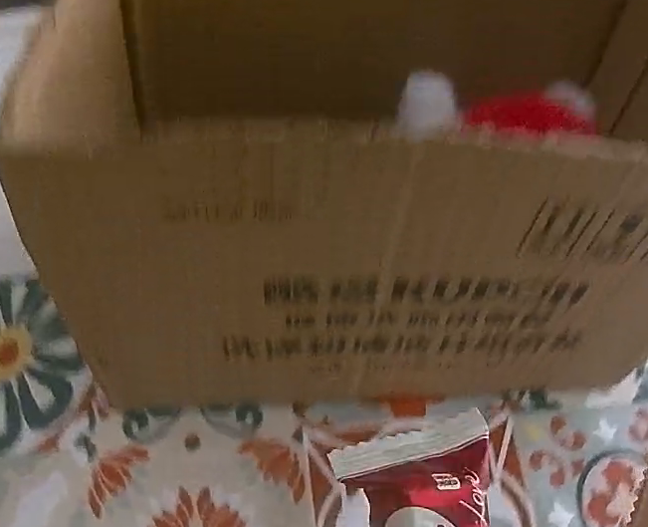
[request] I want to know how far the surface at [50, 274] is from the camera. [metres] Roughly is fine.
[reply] Somewhere near 0.16 metres.
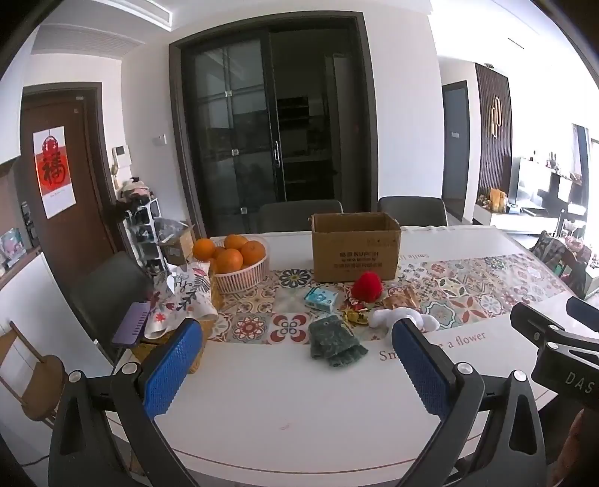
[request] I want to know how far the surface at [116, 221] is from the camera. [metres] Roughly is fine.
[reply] Somewhere near 1.51 metres.
